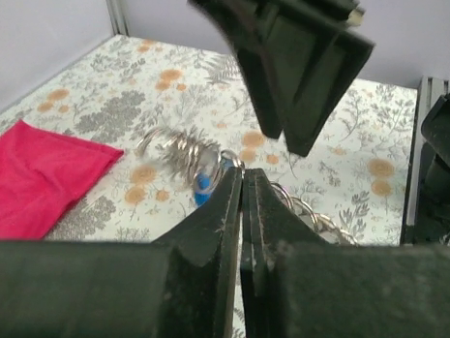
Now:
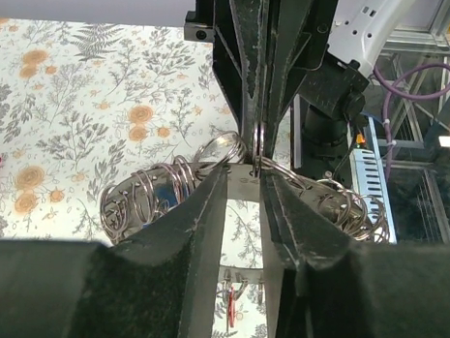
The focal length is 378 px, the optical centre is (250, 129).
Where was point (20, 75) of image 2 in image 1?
[155, 87]
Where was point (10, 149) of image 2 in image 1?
[132, 146]
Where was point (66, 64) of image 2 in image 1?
[195, 84]
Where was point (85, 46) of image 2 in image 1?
[215, 71]
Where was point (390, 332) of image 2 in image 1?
on the gripper
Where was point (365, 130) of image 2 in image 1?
out of view
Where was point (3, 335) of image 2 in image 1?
on the gripper
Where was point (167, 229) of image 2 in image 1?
on the gripper
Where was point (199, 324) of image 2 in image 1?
on the gripper
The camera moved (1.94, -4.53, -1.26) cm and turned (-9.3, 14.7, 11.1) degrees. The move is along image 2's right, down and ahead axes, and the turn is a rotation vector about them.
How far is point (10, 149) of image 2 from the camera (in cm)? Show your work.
Match in image 1: (132, 146)
Lens distortion: small
Without the rotation = (132, 146) rotated by (9.3, -14.7, -11.1) degrees = (14, 118)
Parallax in y = 118 - 149 = -31 px
Pixels from centre = 118 - 129 = -11 px
Depth = (focal length * move down - pixels from centre * move ahead) / parallax = (378 * (-4.53) - (-11) * (-1.26)) / (-31) = (-1712.34 - 13.86) / (-31) = -1726.2 / (-31) = 55.7 cm
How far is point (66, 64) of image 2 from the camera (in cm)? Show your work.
Match in image 1: (195, 84)
Lens distortion: small
Without the rotation = (195, 84) rotated by (9.3, -14.7, -11.1) degrees = (71, 37)
Parallax in y = 37 - 64 = -27 px
Pixels from centre = 37 - 129 = -92 px
Depth = (focal length * move down - pixels from centre * move ahead) / parallax = (378 * (-4.53) - (-92) * (-1.26)) / (-27) = (-1712.34 - 115.92) / (-27) = -1828.26 / (-27) = 67.7 cm
